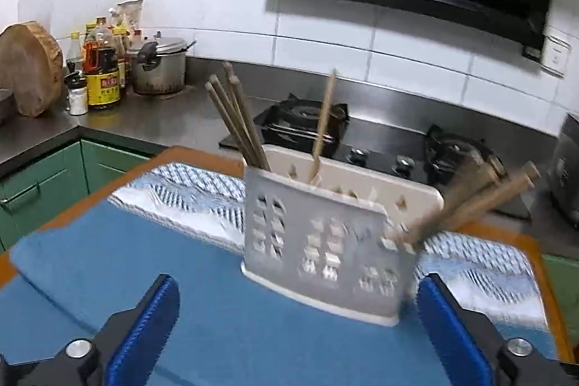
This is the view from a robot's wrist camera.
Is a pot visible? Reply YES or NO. YES.
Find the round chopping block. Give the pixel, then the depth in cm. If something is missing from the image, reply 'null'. (31, 69), 76 cm
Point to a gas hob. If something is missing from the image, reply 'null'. (308, 122)
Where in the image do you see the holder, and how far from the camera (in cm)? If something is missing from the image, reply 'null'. (331, 248), 33 cm
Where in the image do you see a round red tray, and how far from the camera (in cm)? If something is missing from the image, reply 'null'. null
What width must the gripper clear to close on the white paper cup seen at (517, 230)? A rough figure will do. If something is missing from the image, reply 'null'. null
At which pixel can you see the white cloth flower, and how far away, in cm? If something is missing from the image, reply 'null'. null
